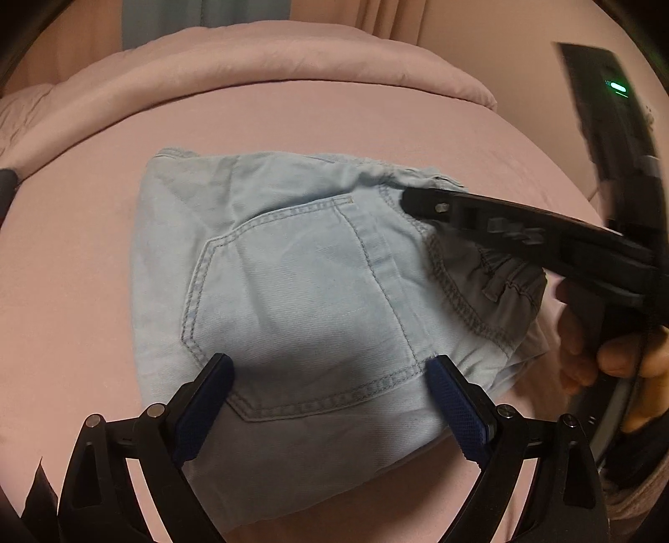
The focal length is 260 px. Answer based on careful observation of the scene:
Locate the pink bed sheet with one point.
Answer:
(75,259)

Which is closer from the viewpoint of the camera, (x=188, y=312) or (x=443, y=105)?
(x=188, y=312)

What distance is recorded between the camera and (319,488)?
88 millimetres

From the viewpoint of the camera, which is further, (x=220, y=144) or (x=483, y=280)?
(x=220, y=144)

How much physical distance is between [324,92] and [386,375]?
1.417 ft

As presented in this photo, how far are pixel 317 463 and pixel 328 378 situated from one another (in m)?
0.04

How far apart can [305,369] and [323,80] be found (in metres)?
0.51

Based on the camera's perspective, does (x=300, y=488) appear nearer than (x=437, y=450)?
Yes

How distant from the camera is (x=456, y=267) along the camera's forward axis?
135mm

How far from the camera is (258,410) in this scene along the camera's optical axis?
3.99 inches

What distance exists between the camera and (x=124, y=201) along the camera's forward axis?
0.560ft

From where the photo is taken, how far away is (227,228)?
13.9cm

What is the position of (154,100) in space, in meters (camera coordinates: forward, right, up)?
(0.282, -0.305, 0.319)

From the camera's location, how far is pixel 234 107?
282mm

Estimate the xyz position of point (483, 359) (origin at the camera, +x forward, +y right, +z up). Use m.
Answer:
(0.119, 0.084, -0.042)

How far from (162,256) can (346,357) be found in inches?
4.65

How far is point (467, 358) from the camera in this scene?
0.12 metres

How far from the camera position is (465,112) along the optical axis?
414mm
